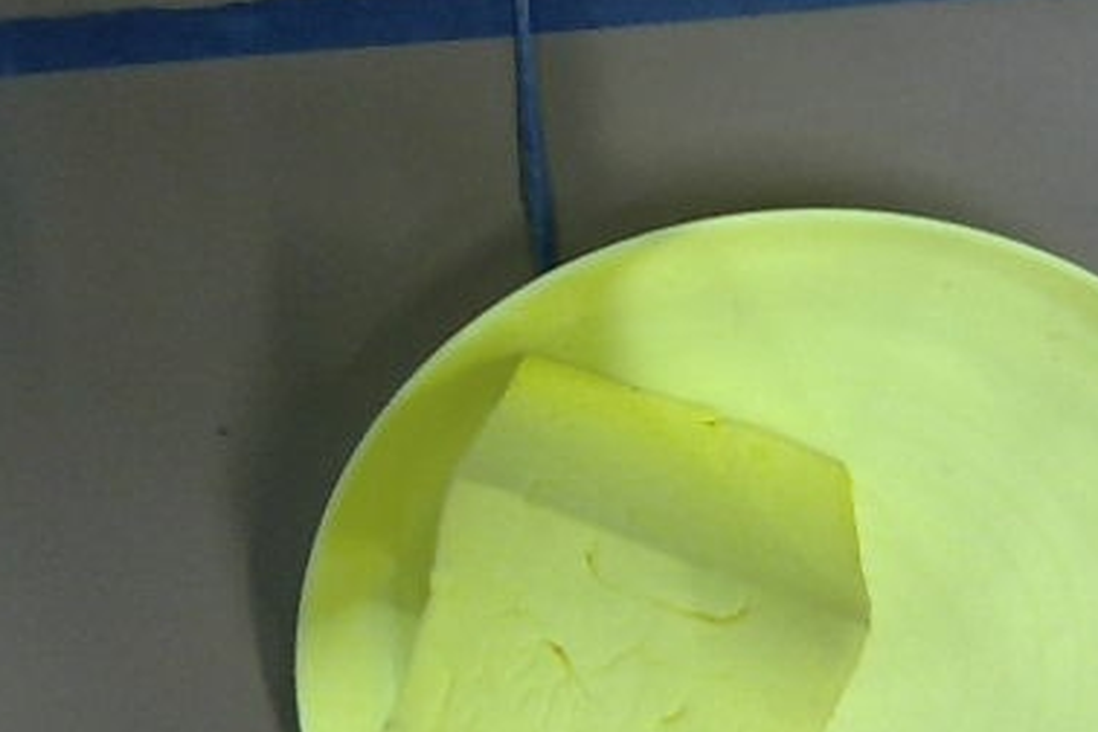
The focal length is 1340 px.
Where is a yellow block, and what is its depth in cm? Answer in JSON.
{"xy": [620, 643], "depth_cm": 20.2}
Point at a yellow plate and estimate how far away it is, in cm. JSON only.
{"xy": [1096, 559], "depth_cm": 24.8}
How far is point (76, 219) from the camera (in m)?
0.273
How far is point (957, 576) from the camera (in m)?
0.253
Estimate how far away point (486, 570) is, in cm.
20.2
